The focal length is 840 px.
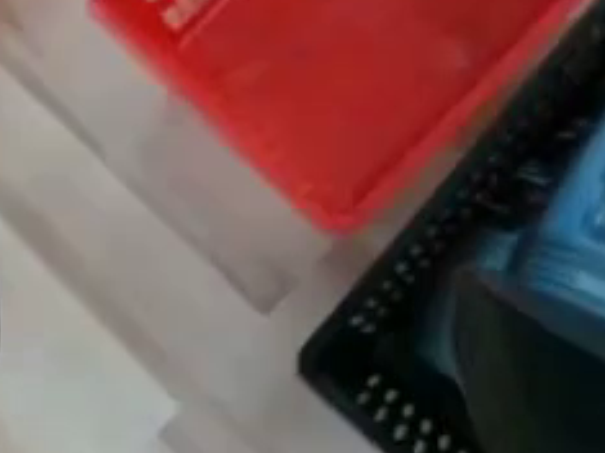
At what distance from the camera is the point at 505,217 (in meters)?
0.251

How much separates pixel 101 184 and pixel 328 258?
0.289 feet

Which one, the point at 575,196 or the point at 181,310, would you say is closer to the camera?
the point at 575,196

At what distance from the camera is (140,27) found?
274 millimetres

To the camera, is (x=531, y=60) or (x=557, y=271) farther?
(x=531, y=60)

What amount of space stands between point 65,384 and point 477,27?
0.193 m

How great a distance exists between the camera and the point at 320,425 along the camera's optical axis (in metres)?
0.290

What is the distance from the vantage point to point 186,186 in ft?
0.994

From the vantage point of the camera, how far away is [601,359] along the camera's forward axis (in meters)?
0.083

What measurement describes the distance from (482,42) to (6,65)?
179 millimetres

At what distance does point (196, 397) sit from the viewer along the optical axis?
11.59 inches

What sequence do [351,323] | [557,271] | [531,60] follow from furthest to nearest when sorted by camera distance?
[531,60]
[351,323]
[557,271]

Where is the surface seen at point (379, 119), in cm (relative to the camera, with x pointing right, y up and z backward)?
(2.6, 3.7, -29.6)

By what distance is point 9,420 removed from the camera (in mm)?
300

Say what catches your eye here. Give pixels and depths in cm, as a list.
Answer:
- black basket (395,353): 28.0 cm

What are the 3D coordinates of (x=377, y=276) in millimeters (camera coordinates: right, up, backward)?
(20, -14, -242)

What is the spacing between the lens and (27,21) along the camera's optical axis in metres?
0.316

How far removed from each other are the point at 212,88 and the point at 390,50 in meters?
0.064
